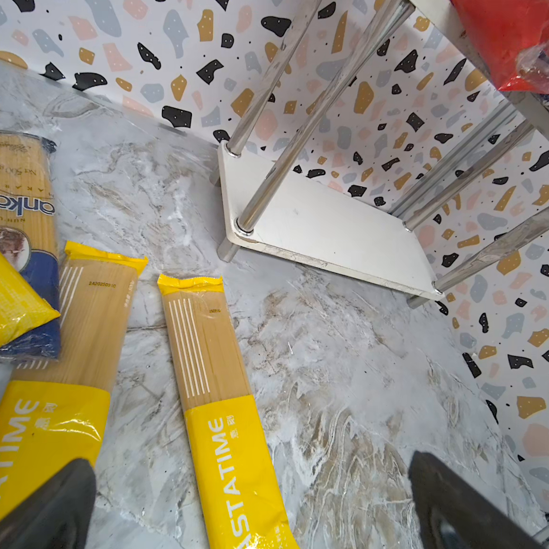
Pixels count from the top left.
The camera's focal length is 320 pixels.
Prompt: If the gripper were to line up with the red-ended bag at 520,28, would it shift left or right?
Response: right

Prompt: vertical gripper-frame offset to the red-ended bag at 520,28?
Response: up: 141 millimetres

Prompt: Could you tell me how far to the left or right the yellow PASTATIME bag at 245,515 is from the fingers?
Response: left: 5 millimetres

Prompt: Teleop check — nudging the hand 80 millimetres forward, would it still be short of the yellow PASTATIME bag at 245,515? (Y/N)
Response: Y

Prompt: Is moving up or moving down in the wrist cam view what aims the gripper at the yellow PASTATIME bag at 245,515?
Response: down

Prompt: Project the fingertip-to-red-ended bag at 520,28 vector onto the approach axis: how long is it?
Response: 204 millimetres

